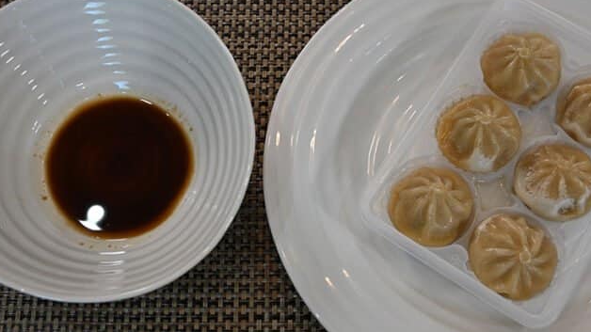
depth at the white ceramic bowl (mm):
465
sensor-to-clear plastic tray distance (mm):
482
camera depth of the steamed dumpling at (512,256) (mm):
434
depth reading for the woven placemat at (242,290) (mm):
469
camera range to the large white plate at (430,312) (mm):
456
